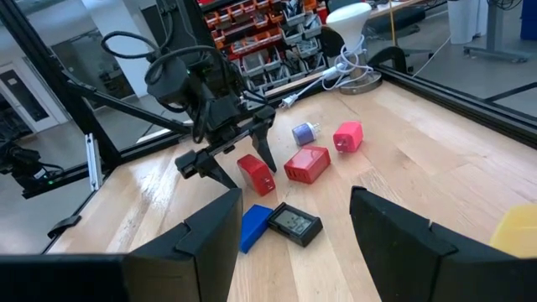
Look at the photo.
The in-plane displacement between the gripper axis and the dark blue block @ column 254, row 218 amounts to 29 mm left and 140 mm down.
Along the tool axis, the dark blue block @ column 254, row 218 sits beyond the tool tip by 194 mm.
